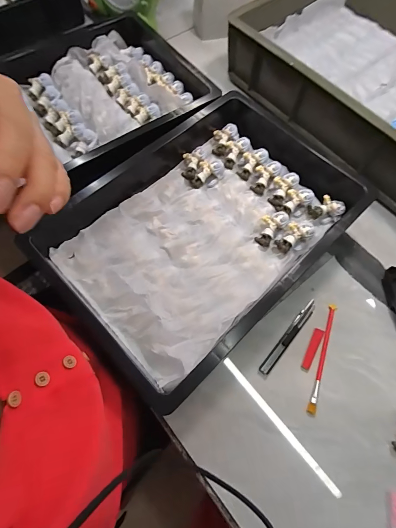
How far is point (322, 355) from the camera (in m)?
0.449
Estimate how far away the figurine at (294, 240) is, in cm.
48.5
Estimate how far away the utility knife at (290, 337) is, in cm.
46.4
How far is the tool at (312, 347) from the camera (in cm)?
46.0
